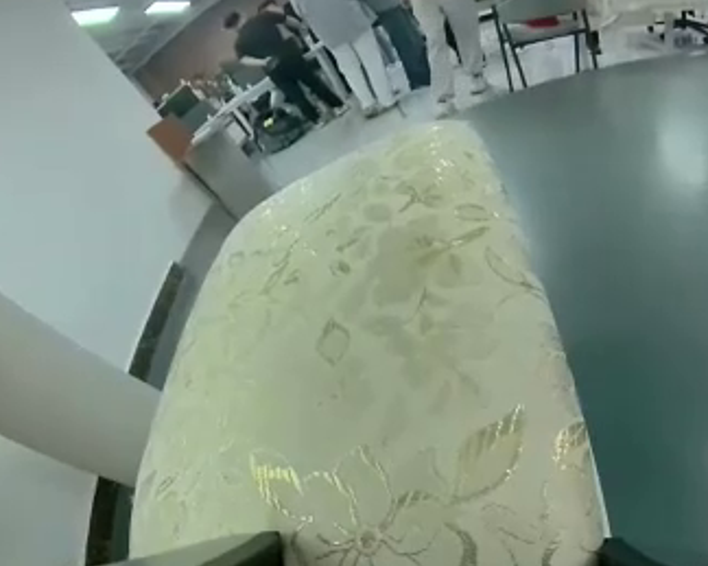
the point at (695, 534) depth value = 0.197 m
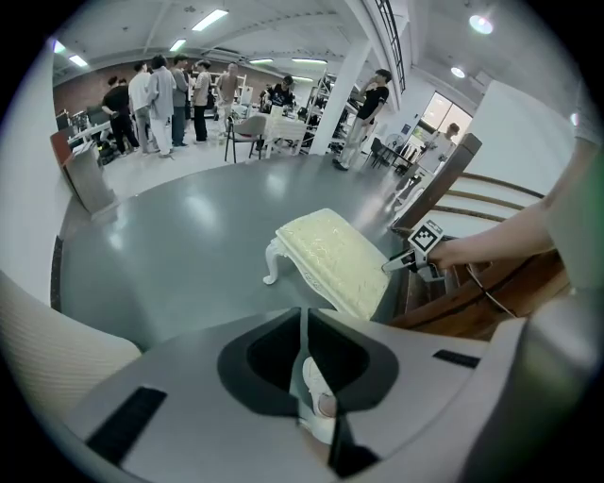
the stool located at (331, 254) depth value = 0.402 m
